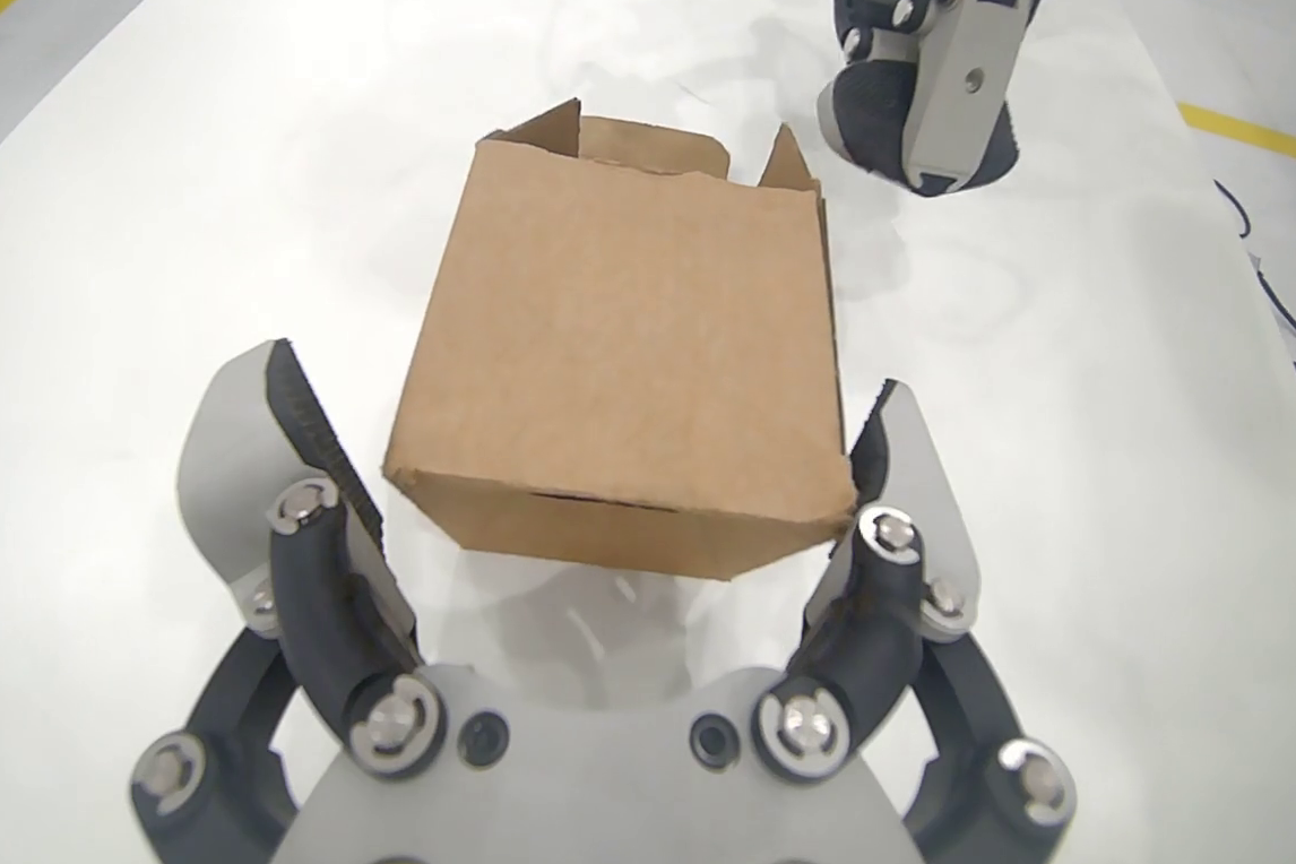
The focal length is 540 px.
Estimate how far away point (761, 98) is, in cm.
26.7
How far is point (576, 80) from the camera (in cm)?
25.9
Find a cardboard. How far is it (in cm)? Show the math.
Pixel: (620, 388)
Edge pixels: (426, 312), (836, 364)
Size in the image = sqrt((836 - 426)^2 + (364 - 312)^2) = 413 px
Actual size ≈ 7.8 cm
Depth = focal length * actual size / size in the image = 540 * 7.8 / 413 = 10.2 cm
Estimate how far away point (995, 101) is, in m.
0.137
